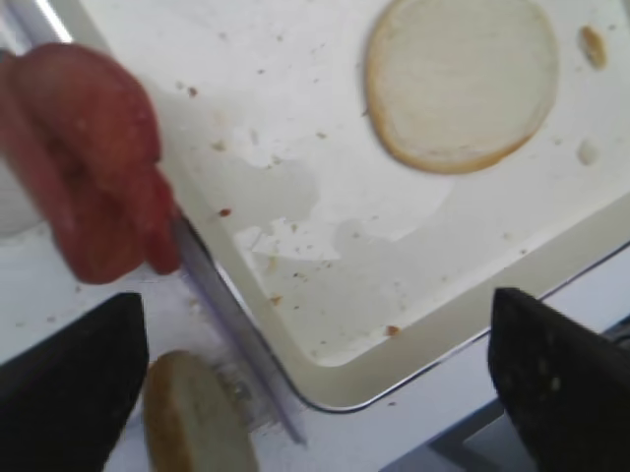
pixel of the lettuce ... No lettuce in view
